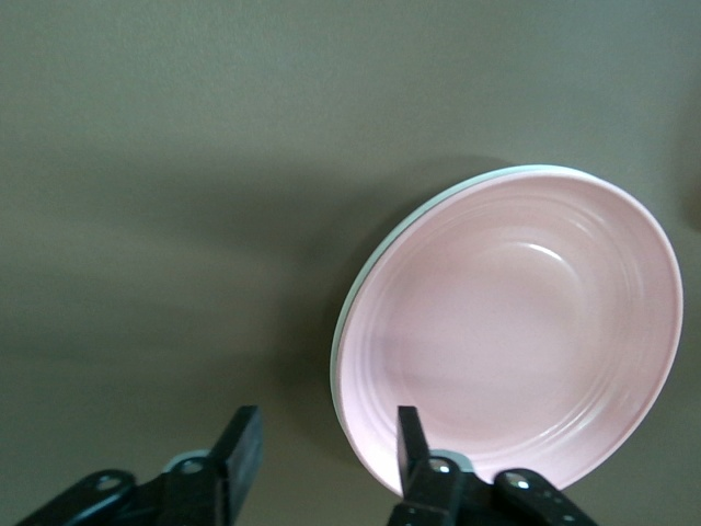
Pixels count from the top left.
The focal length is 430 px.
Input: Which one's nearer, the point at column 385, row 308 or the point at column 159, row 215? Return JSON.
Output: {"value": "point at column 159, row 215"}
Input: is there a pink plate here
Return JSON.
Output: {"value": true}
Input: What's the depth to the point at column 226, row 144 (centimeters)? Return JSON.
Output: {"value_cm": 18.9}
